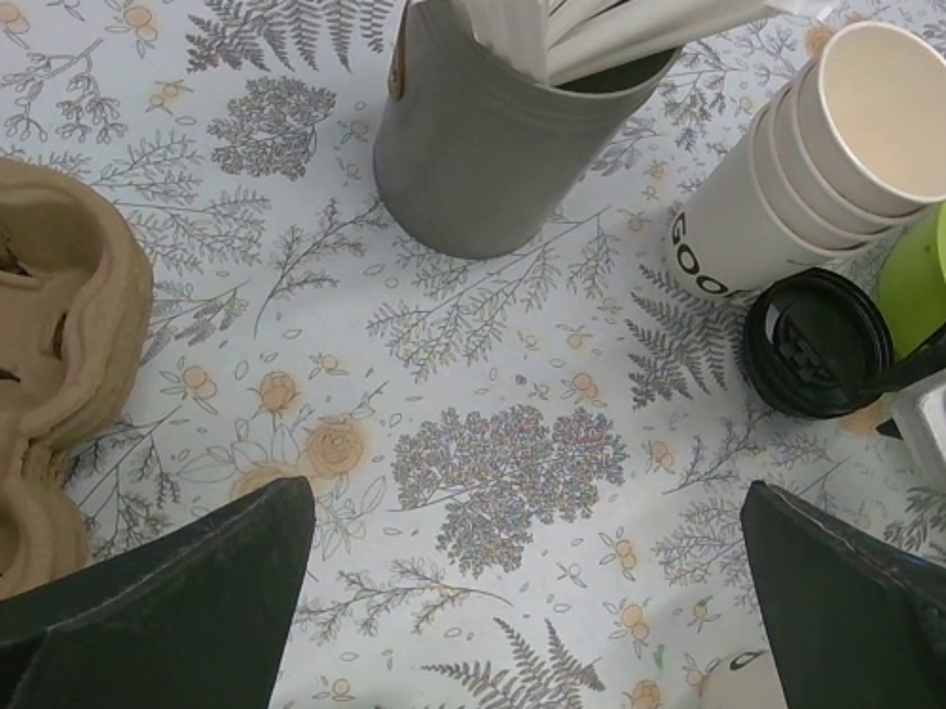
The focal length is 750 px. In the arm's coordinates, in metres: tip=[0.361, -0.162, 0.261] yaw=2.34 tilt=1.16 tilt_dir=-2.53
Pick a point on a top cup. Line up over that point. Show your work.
Top cup: pixel (888, 126)
Going straight down, the gripper lands at: (366, 560)
Offset right in the picture ≈ 0.201 m
Offset up in the picture ≈ 0.191 m
Picture right, in the arm's axes = (cos(yaw), sin(yaw)) = (cos(2.34), sin(2.34)) = (-0.696, 0.718)
Picture up, in the arm's axes = (-sin(yaw), cos(yaw)) = (-0.718, -0.696)
Move = offset right × picture right + offset up × picture up = 0.201 × (-0.696, 0.718) + 0.191 × (-0.718, -0.696) = (-0.277, 0.011) m
Target = tip + move = (0.361, -0.162) + (-0.277, 0.011) = (0.084, -0.151) m
Length of the move = √((-0.277)² + 0.011²) = 0.277 m
Lined up already (within 0.02 m)? 0.277 ≥ 0.02, so no
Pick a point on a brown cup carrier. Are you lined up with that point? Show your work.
Brown cup carrier: pixel (46, 270)
Going straight down, the gripper lands at: (366, 560)
Offset right in the picture ≈ -0.145 m
Offset up in the picture ≈ 0.114 m
Picture right, in the arm's axes = (cos(yaw), sin(yaw)) = (cos(2.34), sin(2.34)) = (-0.696, 0.718)
Picture up, in the arm's axes = (-sin(yaw), cos(yaw)) = (-0.718, -0.696)
Move = offset right × picture right + offset up × picture up = -0.145 × (-0.696, 0.718) + 0.114 × (-0.718, -0.696) = (0.019, -0.183) m
Target = tip + move = (0.361, -0.162) + (0.019, -0.183) = (0.380, -0.345) m
Length of the move = √(0.019² + (-0.183)²) = 0.184 m
Lined up (within 0.02 m)? 0.184 ≥ 0.02, so no
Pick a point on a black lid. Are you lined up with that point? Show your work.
Black lid: pixel (818, 340)
Going straight down, the gripper lands at: (366, 560)
Offset right in the picture ≈ 0.262 m
Offset up in the picture ≈ 0.137 m
Picture right, in the arm's axes = (cos(yaw), sin(yaw)) = (cos(2.34), sin(2.34)) = (-0.696, 0.718)
Picture up, in the arm's axes = (-sin(yaw), cos(yaw)) = (-0.718, -0.696)
Move = offset right × picture right + offset up × picture up = 0.262 × (-0.696, 0.718) + 0.137 × (-0.718, -0.696) = (-0.281, 0.093) m
Target = tip + move = (0.361, -0.162) + (-0.281, 0.093) = (0.080, -0.069) m
Length of the move = √((-0.281)² + 0.093²) = 0.296 m
Lined up (within 0.02 m)? 0.296 ≥ 0.02, so no
